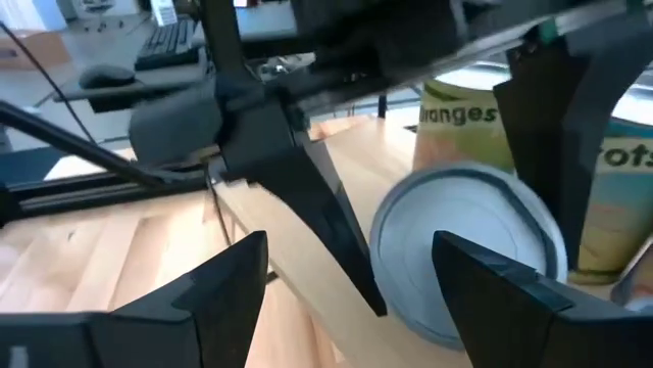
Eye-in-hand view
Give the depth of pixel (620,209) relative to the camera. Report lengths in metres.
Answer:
0.15 metres.
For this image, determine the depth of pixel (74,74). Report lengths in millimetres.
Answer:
780 millimetres.
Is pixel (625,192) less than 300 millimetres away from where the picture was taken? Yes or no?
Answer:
Yes.
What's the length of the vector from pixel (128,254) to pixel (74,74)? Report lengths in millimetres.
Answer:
606 millimetres.
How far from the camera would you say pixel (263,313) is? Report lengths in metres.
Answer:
0.35 metres.
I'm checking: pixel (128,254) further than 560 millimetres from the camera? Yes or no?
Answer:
No.
